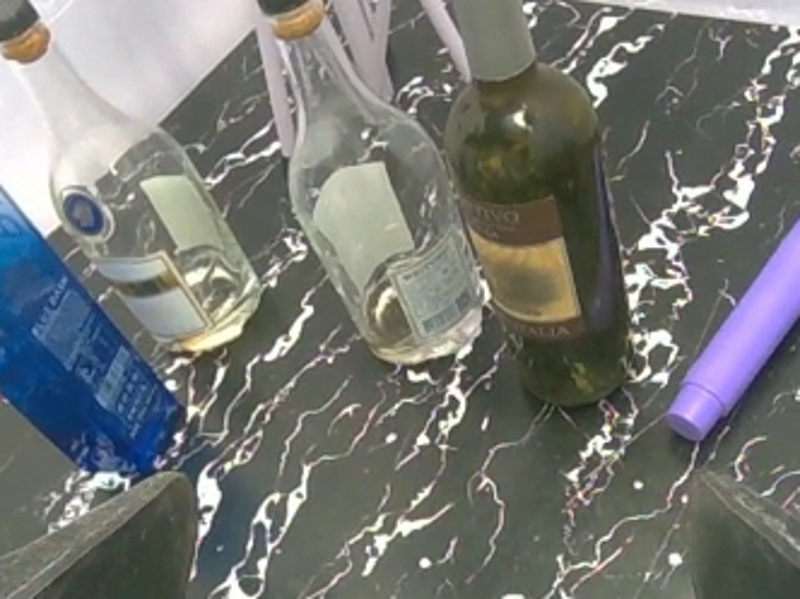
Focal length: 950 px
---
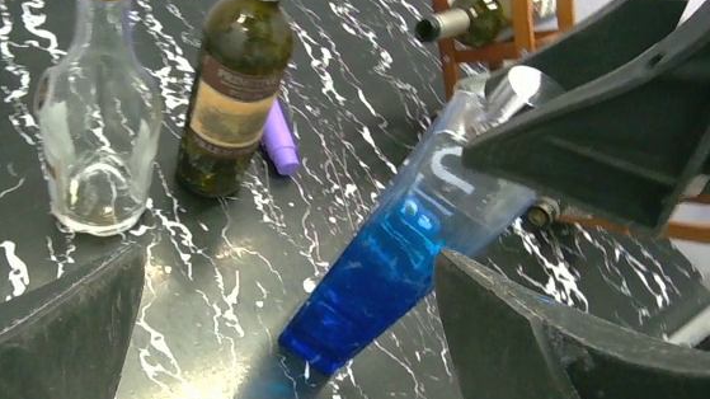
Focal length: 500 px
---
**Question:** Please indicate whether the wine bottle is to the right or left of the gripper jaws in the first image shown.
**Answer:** Right.

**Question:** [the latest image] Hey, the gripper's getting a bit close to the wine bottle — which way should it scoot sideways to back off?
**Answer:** Right.

